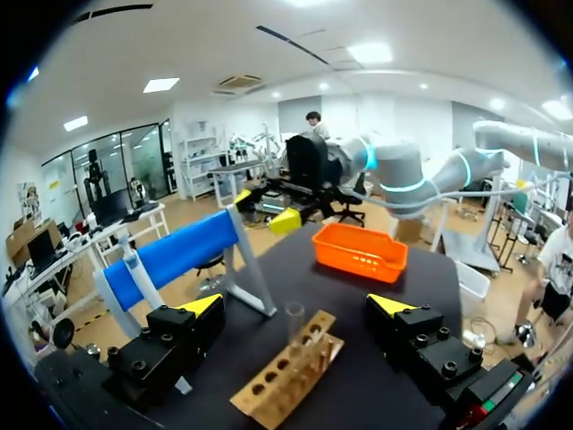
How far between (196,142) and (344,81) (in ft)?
12.341

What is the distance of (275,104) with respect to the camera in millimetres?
5997

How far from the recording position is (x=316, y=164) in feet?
0.948

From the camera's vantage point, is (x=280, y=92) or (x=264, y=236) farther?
(x=280, y=92)

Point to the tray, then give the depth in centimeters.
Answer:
(357, 254), 51.1 centimeters

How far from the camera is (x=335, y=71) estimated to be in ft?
9.894

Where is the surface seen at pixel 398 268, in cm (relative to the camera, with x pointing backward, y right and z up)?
(-45.4, 30.3, -14.3)

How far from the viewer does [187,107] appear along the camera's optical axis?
384.8 cm

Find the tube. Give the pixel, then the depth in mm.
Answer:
(295, 330), 216 mm

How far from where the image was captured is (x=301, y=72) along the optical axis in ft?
10.506

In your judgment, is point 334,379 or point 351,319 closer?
point 334,379

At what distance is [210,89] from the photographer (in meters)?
3.530

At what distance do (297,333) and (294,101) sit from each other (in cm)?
652.6

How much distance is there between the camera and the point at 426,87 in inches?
106.92

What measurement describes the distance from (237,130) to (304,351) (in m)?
5.755

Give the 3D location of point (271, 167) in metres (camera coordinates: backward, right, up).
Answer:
(-3.011, -0.240, 0.746)

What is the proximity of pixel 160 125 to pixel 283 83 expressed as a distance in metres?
3.707

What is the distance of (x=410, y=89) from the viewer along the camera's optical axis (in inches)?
125.77
